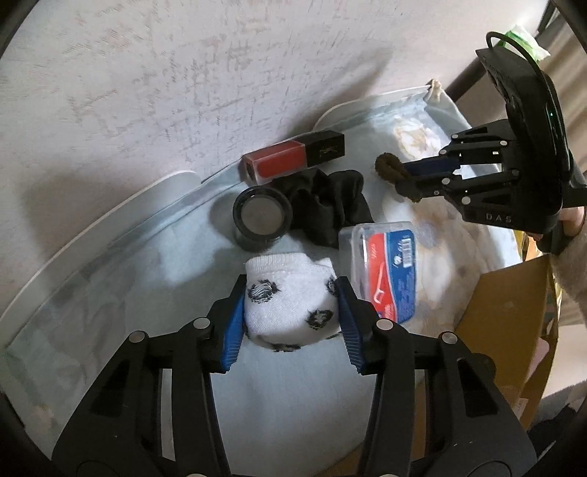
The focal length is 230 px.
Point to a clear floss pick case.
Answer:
(385,268)

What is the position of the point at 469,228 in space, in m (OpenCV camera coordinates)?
(0.227, -0.013, 0.227)

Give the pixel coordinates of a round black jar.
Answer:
(262, 215)

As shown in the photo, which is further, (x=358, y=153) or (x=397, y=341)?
(x=358, y=153)

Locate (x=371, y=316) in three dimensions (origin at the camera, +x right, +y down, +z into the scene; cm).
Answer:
(3.0, 3.1, 8.1)

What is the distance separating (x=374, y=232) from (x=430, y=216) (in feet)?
0.412

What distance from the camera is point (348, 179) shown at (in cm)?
15.2

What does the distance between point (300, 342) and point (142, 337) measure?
67 millimetres

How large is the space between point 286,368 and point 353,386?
0.190 ft

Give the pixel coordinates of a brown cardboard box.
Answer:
(510, 330)

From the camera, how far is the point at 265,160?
5.47 inches

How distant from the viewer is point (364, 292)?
0.122 metres

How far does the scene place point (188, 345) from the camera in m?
0.063

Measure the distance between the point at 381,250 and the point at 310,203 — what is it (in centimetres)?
5.4

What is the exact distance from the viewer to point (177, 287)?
5.22 inches

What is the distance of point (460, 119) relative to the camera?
0.824ft

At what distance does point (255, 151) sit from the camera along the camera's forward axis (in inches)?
5.83

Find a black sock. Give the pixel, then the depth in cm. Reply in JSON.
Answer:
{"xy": [330, 209], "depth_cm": 14.6}

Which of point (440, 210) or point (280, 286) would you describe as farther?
point (440, 210)

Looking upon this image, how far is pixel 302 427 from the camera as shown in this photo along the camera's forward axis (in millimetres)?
126
